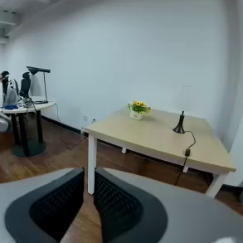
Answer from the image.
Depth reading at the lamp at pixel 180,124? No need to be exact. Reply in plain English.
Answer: The lamp at pixel 180,124 sits about 1.0 metres away.
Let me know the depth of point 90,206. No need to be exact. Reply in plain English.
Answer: Approximately 1.0 metres.
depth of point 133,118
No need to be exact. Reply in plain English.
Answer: 1.2 metres, roughly.
